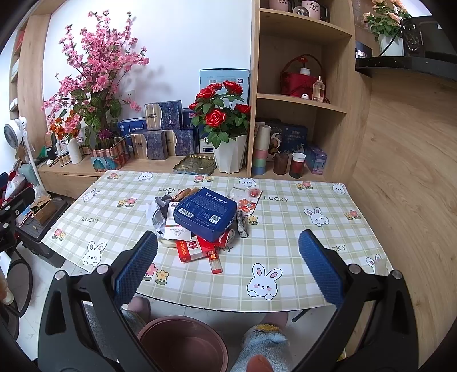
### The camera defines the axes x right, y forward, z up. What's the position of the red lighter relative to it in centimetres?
[-3.3, 39.5, -19.2]

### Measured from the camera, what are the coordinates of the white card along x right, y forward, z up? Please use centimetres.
[-13.2, 41.9, -11.7]

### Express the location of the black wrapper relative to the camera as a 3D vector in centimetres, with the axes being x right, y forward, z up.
[3.6, 46.3, -10.9]

